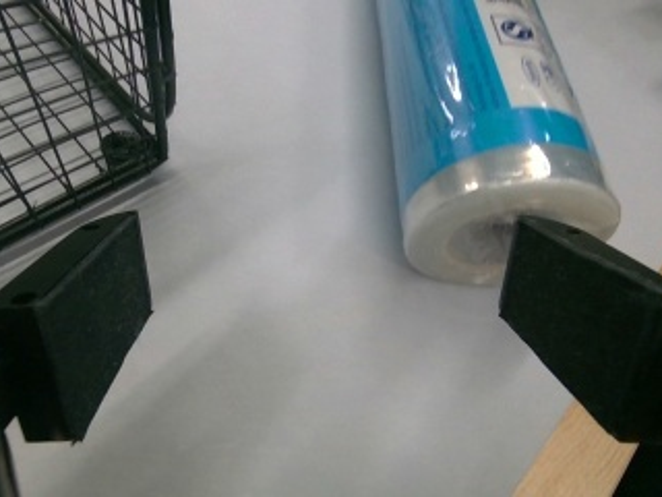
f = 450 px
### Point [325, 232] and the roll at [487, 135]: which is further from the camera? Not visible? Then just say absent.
point [325, 232]

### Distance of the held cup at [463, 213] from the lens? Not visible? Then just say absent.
absent

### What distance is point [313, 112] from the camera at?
187 mm

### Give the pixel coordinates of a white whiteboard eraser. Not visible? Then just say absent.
absent

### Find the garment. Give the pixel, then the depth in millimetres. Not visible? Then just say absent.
absent

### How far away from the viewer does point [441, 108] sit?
140 mm

